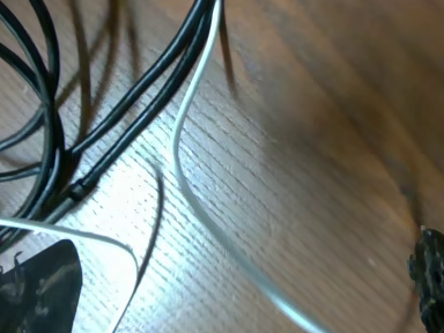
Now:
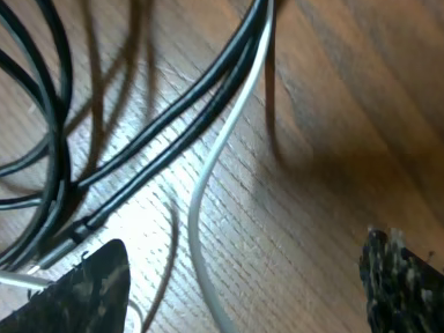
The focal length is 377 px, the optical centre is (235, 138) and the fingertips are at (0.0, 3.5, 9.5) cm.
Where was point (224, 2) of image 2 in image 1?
out of view
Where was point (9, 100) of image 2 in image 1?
[4, 85]
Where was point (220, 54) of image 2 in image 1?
[180, 28]
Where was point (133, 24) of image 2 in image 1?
[111, 11]
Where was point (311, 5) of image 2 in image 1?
out of view
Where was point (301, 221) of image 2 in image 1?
[260, 160]
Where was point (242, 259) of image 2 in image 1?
[215, 199]
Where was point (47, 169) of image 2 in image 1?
[44, 139]
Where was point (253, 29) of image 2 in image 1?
[206, 4]
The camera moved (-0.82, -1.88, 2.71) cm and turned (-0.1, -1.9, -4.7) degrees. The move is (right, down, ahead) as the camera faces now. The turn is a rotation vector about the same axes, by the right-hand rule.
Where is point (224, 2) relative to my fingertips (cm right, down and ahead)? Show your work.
Match in image 1: out of view, so can't triangulate
Depth by eye: about 12.8 cm
Right of the camera = (x - centre x) * depth / focal length = (224 - 235) * 12.8 / 377 = -0.4 cm
Down from the camera = (y - centre y) * depth / focal length = (2 - 138) * 12.8 / 377 = -4.6 cm
Offset = (right, down, depth) - fingertips = (-0.4, -4.6, 12.8) - (0.0, 3.5, 9.5) = (-0.4, -8.1, 3.3) cm
If I closed now, would that point be between the fingertips? no
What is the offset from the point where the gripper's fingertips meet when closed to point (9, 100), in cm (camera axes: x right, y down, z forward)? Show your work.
Match in image 1: (4, 85)
Lens distortion: small
Corrected for the turn = (4, 85) rotated by (0.1, 1.9, 4.7) degrees = (26, 67)
Parallax in y = 67 - 100 = -33 px
Pixels from centre = 67 - 138 = -71 px
Depth = (focal length * move down - pixels from centre * move ahead) / parallax = (377 * (-1.88) - (-71) * 2.71) / (-33) = (-708.76 - (-192.41)) / (-33) = -516.35 / (-33) = 15.6 cm
Right of the camera = (x - centre x) * depth / focal length = (9 - 235) * 15.6 / 377 = -9.4 cm
Down from the camera = (y - centre y) * depth / focal length = (100 - 138) * 15.6 / 377 = -1.6 cm
Offset = (right, down, depth) - fingertips = (-9.4, -1.6, 15.6) - (0.0, 3.5, 9.5) = (-9.4, -5.1, 6.1) cm
If I closed now, would that point be between the fingertips? no
